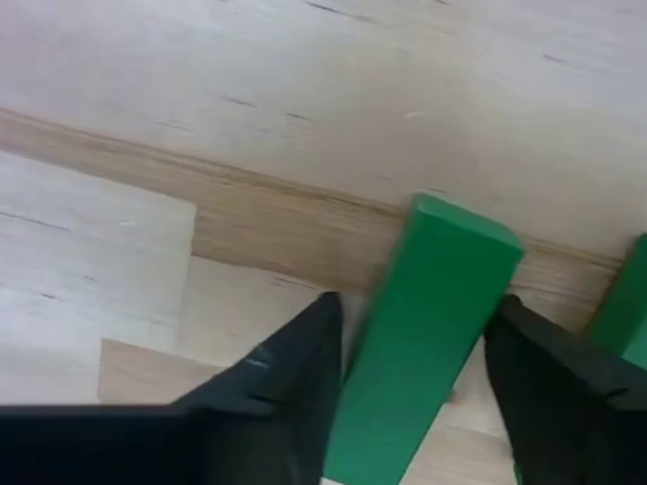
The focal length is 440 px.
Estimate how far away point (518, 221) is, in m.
0.101
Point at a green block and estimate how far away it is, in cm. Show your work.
Pixel: (437, 297)
Opposite edges: (362, 329), (459, 370)
Apparent size = sqrt((459 - 362)^2 + (370 - 329)^2) = 105 px
Real size: about 2.3 cm
Depth = focal length * real size / apparent size = 440 * 2.3 / 105 = 9.6 cm
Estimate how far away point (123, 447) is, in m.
0.035
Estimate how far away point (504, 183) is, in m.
0.098
